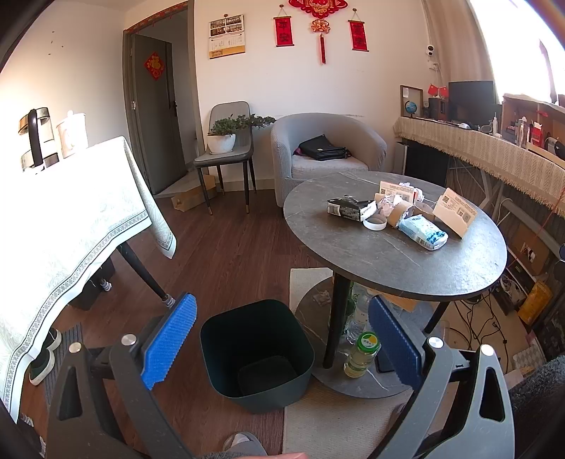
1. How far does point column 416, row 114 lie from the point of view of this shot? I need it in feet. Leave out the unit.
4.7
2. What distance is point column 267, row 260 from the camera at? I need it in feet. Leave out the unit.
3.6
3. Let me know the depth of point column 229, row 51. I need it in feet. Leave out the unit.
4.3
4. Give the depth of point column 244, row 253 relative to the camera. I need it in feet. Leave out the unit.
3.8
5. Which one is more in the foreground, point column 167, row 89 or point column 210, row 243?
point column 210, row 243
6. What depth would a depth sensor at the camera report for point column 230, row 156? I need it in feet. Leave out the unit.
4.5
7. Next, the distance between point column 167, row 89 and point column 210, row 243. I need it in feet. Leave out the unit.
7.5
